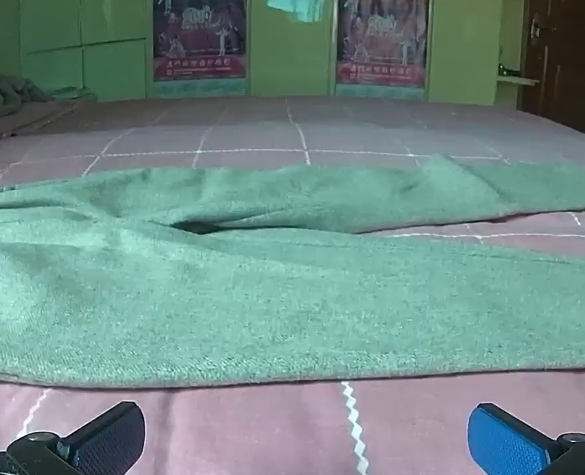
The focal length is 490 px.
Input: Say the depth of point (63, 90).
Output: I'd estimate 1.94 meters.
Input: how far away is point (75, 45) from the camera in this shot
Output: Around 1.95 meters.
Input: point (305, 187) vs point (10, 429), which is further away
Output: Point (305, 187) is farther.
Input: What's the length of the vector from point (61, 4) to point (456, 328)?
Output: I get 2.28 meters.
Input: What's nearer the camera in this picture, point (456, 328) or point (61, 4)?
Output: Point (456, 328), I think.
